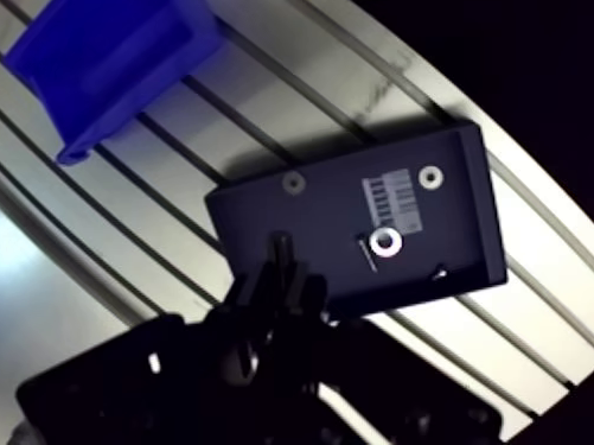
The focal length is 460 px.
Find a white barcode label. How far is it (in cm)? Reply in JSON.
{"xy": [395, 198], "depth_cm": 34.5}
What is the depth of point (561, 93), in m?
1.190
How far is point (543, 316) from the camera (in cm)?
38.3
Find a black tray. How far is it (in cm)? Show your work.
Location: (325, 230)
Edge pixels: (232, 269), (493, 200)
Size in the image = √((493 - 232)² + (269 - 200)²) = 270 px
True size ≈ 21.1 cm
Distance = focal length × true size / size in the image = 460 × 21.1 / 270 = 35.9 cm
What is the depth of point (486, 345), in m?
0.397
